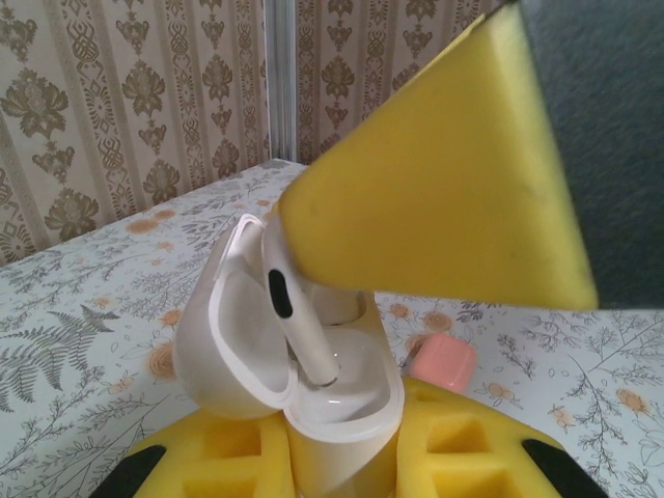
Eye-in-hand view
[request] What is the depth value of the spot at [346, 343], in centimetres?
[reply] About 7.7 cm
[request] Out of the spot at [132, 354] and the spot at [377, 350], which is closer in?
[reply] The spot at [377, 350]
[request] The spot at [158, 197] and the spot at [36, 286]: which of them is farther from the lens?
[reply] The spot at [158, 197]
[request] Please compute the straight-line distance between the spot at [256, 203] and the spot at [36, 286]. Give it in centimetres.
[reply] About 29.9 cm
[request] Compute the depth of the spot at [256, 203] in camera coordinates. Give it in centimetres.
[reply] About 62.0 cm
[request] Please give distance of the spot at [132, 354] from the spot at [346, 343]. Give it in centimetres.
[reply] About 32.6 cm
